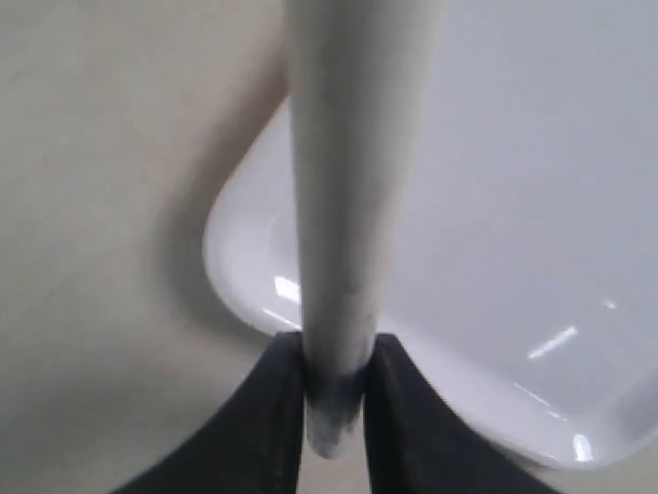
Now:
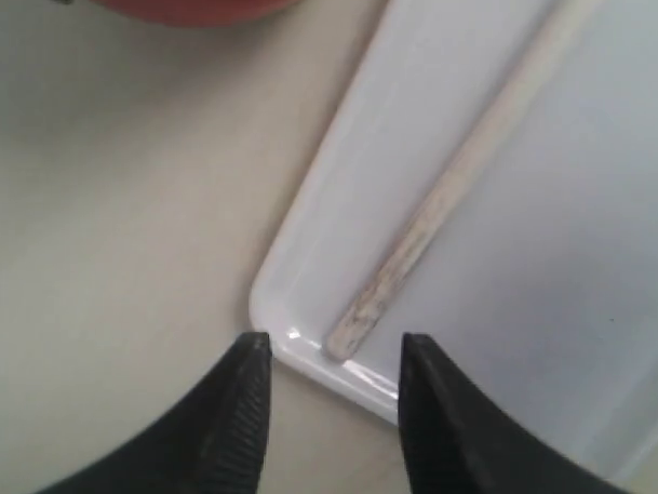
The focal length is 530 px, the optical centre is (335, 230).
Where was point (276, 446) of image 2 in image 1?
hidden
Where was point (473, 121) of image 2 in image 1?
out of view
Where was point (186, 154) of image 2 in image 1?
out of view
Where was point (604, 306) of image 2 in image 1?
out of view
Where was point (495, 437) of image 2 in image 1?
on the gripper
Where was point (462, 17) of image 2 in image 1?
out of view
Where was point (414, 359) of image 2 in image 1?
on the gripper
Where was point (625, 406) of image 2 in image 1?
out of view
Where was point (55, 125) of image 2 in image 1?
out of view
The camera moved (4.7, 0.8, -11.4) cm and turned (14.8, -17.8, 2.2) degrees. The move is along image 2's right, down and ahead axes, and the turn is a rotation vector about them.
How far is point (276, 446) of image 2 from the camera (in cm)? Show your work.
In image 1: hidden, so can't triangulate
Depth ≈ 27.9 cm
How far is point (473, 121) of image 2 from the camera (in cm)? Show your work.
In image 1: out of view, so can't triangulate
Depth ≈ 23.0 cm
